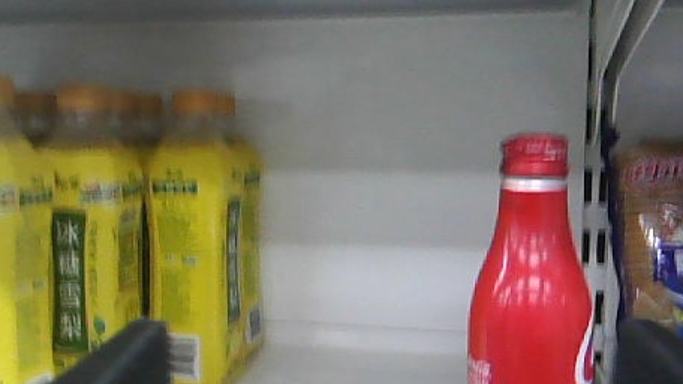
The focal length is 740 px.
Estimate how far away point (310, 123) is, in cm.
61.5
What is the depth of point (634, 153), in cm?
53.1
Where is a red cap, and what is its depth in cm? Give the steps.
Position in the image: (532, 155)
Endpoints: (504, 154), (566, 154)
Size in pixels = 566 - 504 = 62 px
Physical size: about 2.6 cm
Depth = focal length * physical size / size in pixels = 740 * 2.6 / 62 = 31.0 cm
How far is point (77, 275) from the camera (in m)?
0.456
